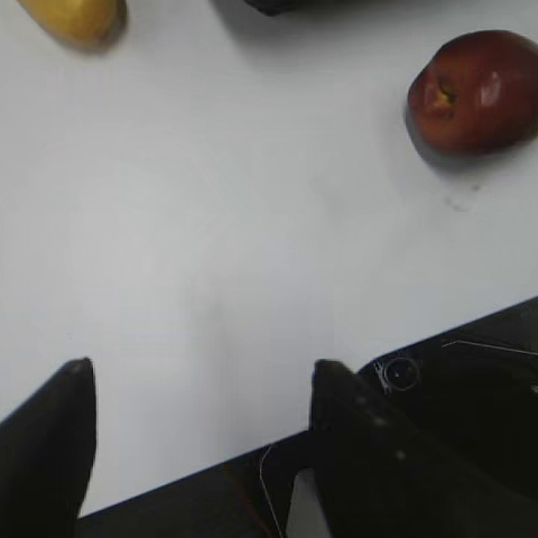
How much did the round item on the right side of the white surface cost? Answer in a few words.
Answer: Can't tell from the photo
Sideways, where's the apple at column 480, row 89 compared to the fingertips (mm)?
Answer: right: 149 mm
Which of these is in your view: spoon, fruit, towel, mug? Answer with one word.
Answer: Fruit
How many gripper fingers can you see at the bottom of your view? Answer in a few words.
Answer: Two gripper fingers
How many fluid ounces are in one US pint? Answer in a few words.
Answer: 16 fluid ounces
